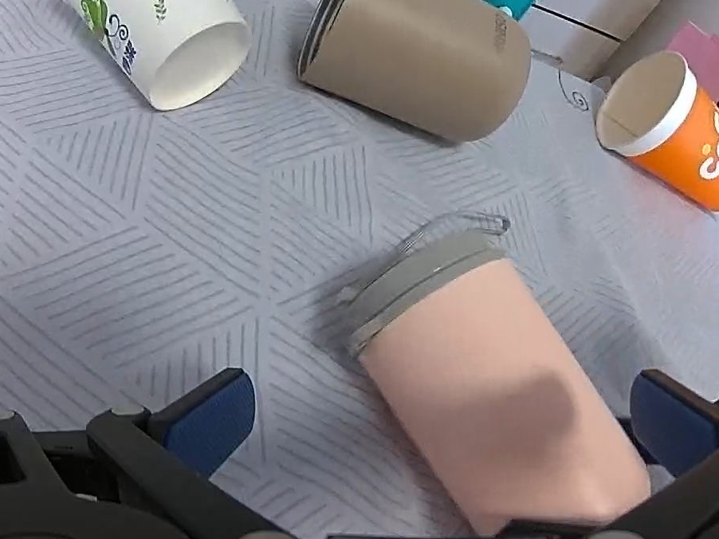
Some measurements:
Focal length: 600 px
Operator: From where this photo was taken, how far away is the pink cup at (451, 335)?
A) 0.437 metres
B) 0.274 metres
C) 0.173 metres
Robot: C
